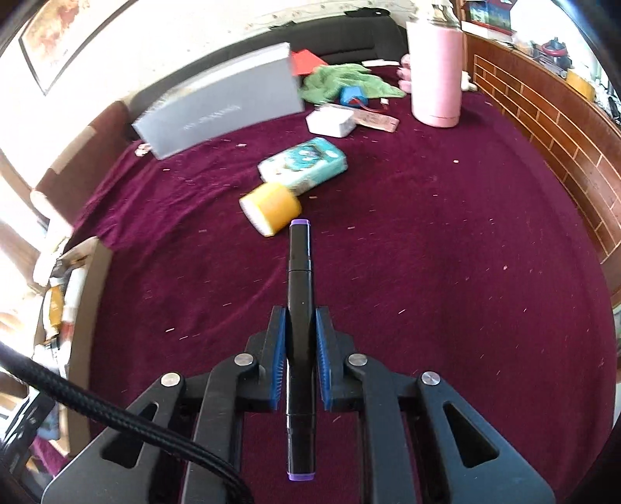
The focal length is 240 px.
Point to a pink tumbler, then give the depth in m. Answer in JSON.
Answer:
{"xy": [437, 74], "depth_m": 0.177}

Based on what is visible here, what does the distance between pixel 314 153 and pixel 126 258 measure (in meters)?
0.27

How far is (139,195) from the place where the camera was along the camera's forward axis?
0.33 meters

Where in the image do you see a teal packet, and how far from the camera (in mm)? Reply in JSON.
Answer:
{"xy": [305, 163], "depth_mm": 219}

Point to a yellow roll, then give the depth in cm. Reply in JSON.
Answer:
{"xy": [272, 207], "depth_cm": 18.6}

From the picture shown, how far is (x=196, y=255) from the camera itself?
0.22 meters

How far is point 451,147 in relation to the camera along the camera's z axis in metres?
0.21

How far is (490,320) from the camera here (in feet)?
0.40

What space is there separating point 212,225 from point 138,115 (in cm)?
156.2

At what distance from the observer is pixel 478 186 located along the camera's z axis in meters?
0.18

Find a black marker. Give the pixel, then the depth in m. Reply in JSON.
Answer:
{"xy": [300, 333], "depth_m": 0.107}

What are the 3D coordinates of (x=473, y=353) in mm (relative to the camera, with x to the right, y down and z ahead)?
(114, 64, 116)

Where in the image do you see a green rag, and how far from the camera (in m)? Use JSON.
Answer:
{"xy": [342, 80], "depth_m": 0.320}

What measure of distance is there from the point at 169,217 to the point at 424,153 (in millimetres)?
310

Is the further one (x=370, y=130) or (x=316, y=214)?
(x=370, y=130)

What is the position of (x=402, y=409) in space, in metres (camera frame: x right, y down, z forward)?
(0.035, 0.052, 0.062)

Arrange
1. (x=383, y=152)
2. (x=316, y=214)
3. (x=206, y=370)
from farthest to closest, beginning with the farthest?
(x=383, y=152), (x=316, y=214), (x=206, y=370)

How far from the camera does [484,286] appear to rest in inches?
5.30

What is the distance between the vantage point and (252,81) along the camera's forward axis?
270 millimetres

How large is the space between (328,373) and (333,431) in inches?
3.26

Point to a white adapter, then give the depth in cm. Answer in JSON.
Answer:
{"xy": [332, 121], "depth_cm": 24.8}

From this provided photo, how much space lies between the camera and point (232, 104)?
11.80 inches
